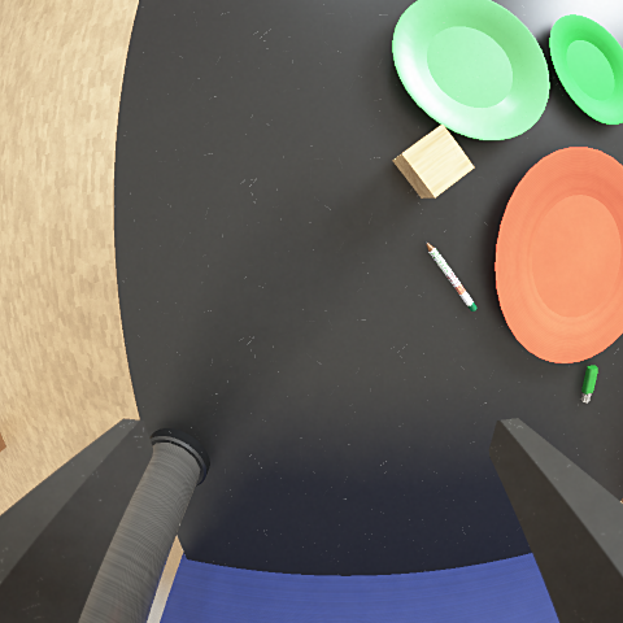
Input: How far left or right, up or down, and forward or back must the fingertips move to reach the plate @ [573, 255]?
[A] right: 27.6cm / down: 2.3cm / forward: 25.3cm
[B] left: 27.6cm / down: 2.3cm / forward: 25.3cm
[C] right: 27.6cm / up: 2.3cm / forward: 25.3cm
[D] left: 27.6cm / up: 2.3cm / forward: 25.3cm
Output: C
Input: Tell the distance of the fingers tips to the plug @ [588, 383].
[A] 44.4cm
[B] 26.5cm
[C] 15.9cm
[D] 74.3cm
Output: A
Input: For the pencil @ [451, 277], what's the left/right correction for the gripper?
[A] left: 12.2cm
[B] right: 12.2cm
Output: B
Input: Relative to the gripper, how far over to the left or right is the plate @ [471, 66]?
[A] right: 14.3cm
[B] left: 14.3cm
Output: A
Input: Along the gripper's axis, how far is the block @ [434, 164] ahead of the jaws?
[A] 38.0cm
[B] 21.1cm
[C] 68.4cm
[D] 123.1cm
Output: B
